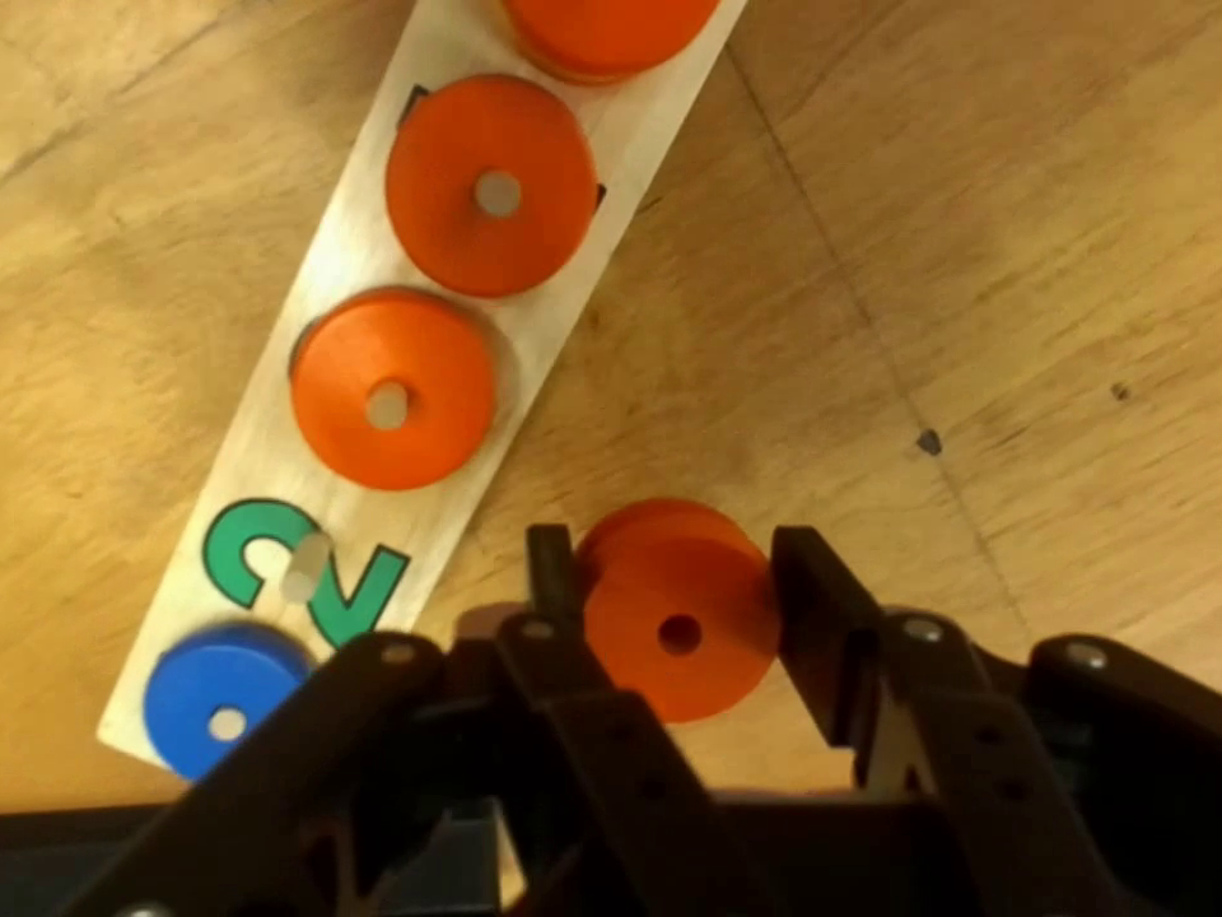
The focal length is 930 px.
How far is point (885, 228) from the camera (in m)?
0.195
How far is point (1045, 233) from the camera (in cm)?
19.6
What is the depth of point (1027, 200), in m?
0.193
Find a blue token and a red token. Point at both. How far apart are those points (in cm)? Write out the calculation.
Blue token: at (204, 702), depth ≈ 19.8 cm
Red token: at (681, 680), depth ≈ 16.1 cm
Difference across the image ≈ 9.5 cm
Depth difference = 19.8 - 16.1 = 3.7 cm
Distance = √(difference across the image² + depth difference²) = √(9.5² + 3.7²) = 10.2 cm
